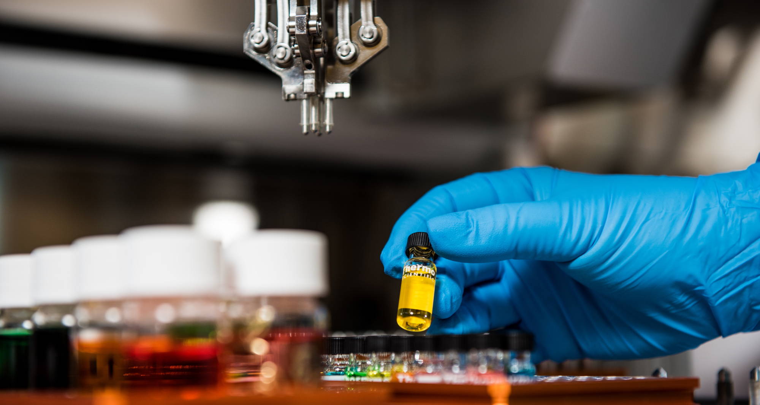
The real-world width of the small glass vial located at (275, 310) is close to 0.023 meters.
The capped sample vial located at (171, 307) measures 0.021 meters across.
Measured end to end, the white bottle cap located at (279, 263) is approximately 0.022 meters.
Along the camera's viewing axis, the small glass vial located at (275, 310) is 0.247 meters out.
